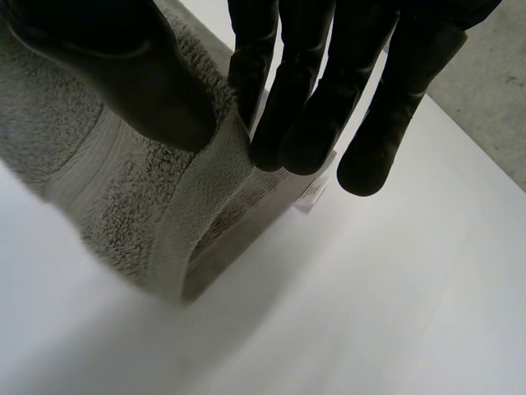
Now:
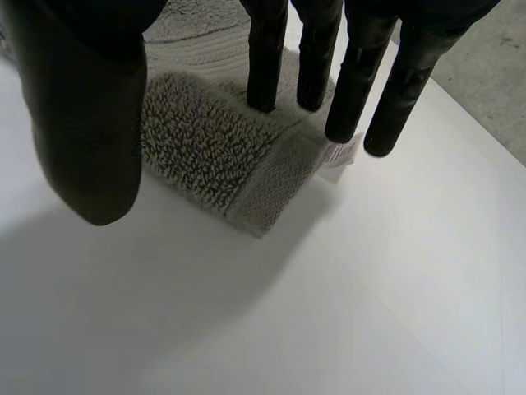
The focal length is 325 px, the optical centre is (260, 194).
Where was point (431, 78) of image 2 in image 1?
[442, 108]
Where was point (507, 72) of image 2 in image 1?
[512, 108]
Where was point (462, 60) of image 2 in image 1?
[470, 94]
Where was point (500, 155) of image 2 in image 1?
[499, 185]
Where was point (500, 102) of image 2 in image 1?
[505, 134]
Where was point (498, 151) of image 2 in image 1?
[498, 181]
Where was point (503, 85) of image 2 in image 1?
[508, 119]
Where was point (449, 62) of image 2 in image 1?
[458, 95]
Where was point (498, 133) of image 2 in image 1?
[504, 163]
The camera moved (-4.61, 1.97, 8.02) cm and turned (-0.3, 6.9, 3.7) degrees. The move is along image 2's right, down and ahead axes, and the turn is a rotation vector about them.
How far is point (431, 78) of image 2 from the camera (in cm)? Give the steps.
In image 1: (442, 108)
Lens distortion: small
With the camera's turn undone = (442, 108) rotated by (0.3, -6.9, -3.7) degrees = (388, 101)
Shift in x = 388 - 431 = -43 px
Pixels from centre = 388 - 260 = 128 px
Depth = (focal length · move right - pixels from centre · move ahead) / shift = (325 · (-4.61) - 128 · 8.02) / (-43) = (-1498.25 - 1026.56) / (-43) = -2524.81 / (-43) = 58.7 cm
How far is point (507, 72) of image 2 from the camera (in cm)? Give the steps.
In image 1: (512, 108)
Lens distortion: small
With the camera's turn undone = (512, 108) rotated by (0.3, -6.9, -3.7) degrees = (449, 99)
Shift in x = 449 - 507 = -58 px
Pixels from centre = 449 - 260 = 189 px
Depth = (focal length · move right - pixels from centre · move ahead) / shift = (325 · (-4.61) - 189 · 8.02) / (-58) = (-1498.25 - 1515.78) / (-58) = -3014.03 / (-58) = 52.0 cm
